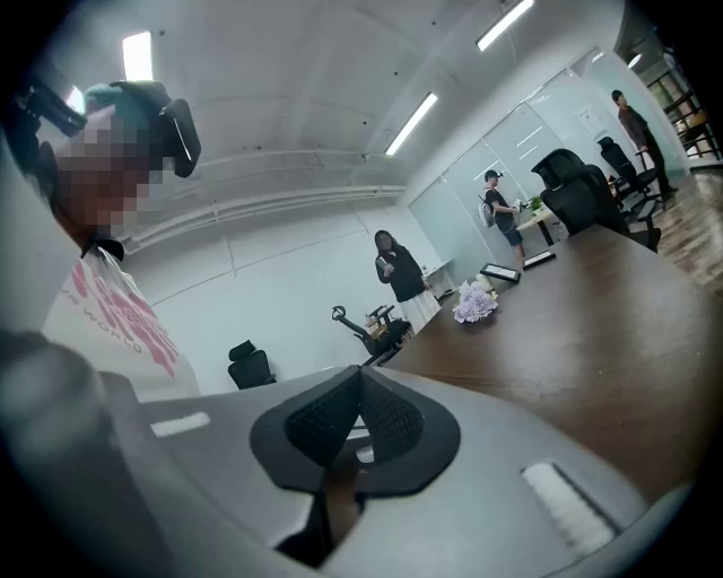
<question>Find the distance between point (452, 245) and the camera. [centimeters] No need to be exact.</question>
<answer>354 centimeters</answer>
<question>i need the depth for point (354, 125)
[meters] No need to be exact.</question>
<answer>2.59 meters</answer>
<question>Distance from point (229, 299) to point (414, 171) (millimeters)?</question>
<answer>4508 millimeters</answer>
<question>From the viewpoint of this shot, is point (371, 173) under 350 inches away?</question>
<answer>Yes</answer>
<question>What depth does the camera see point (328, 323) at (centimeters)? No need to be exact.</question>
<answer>256 centimeters</answer>
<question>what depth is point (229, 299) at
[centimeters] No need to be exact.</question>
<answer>201 centimeters</answer>
